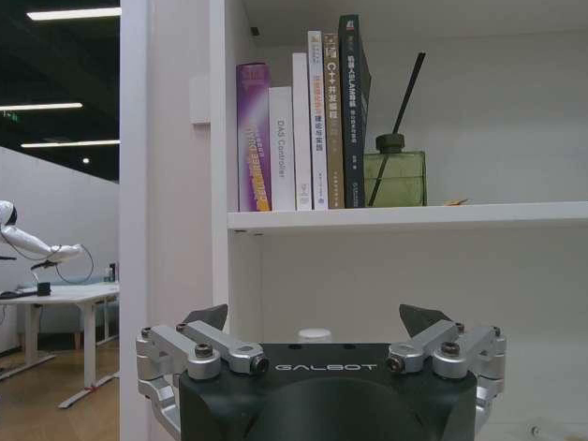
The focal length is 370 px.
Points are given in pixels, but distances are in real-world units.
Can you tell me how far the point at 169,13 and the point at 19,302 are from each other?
2.826 meters

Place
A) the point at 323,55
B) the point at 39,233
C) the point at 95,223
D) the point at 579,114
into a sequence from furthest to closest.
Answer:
the point at 95,223
the point at 39,233
the point at 579,114
the point at 323,55

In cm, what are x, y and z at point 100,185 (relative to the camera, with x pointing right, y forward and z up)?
(-265.7, 505.1, 47.4)

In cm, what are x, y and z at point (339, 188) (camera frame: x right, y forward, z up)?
(5.6, 46.3, 4.0)

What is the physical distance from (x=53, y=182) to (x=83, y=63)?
65.79 inches

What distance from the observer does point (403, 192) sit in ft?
1.695

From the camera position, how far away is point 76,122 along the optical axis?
6.213m

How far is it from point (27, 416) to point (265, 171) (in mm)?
2859

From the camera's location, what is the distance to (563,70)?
63.9 centimetres

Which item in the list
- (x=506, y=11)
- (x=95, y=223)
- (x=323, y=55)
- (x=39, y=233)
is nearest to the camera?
(x=323, y=55)

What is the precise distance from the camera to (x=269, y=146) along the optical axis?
480 mm

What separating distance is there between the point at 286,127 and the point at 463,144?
0.349 meters

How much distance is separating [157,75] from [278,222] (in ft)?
1.547

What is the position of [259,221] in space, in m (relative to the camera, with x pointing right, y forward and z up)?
(-0.039, 0.414, -0.001)

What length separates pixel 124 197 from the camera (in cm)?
68.3

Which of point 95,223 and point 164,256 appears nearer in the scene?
point 164,256

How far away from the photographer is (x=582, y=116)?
2.075 ft

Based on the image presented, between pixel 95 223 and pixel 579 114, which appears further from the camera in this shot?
pixel 95 223

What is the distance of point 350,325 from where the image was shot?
24.97 inches

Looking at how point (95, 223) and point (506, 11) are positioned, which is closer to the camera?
point (506, 11)

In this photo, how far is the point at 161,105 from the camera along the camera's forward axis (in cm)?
70.1

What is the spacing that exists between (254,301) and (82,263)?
4.390m

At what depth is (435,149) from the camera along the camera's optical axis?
64.6cm
